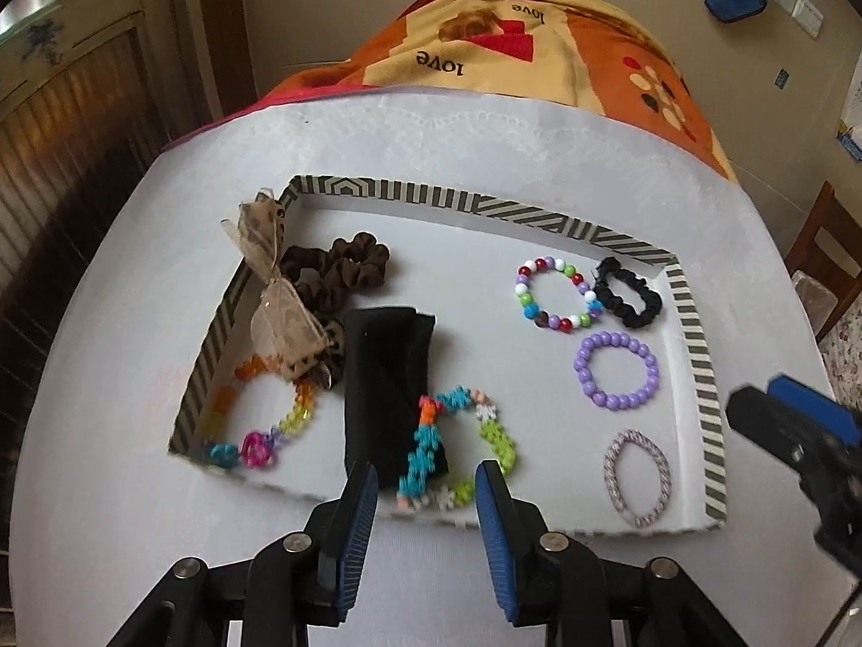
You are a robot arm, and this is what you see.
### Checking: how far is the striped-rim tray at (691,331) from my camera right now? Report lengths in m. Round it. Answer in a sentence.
The striped-rim tray at (691,331) sits 0.24 m from the camera.

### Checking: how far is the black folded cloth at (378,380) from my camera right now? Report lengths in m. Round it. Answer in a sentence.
The black folded cloth at (378,380) sits 0.19 m from the camera.

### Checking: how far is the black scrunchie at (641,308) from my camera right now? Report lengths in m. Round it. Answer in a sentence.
The black scrunchie at (641,308) sits 0.27 m from the camera.

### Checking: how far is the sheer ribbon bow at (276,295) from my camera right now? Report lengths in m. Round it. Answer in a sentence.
The sheer ribbon bow at (276,295) sits 0.20 m from the camera.

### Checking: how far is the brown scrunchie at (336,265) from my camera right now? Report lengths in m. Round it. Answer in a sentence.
The brown scrunchie at (336,265) sits 0.23 m from the camera.

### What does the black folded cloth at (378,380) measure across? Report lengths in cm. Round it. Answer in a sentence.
The breadth of the black folded cloth at (378,380) is about 4 cm.

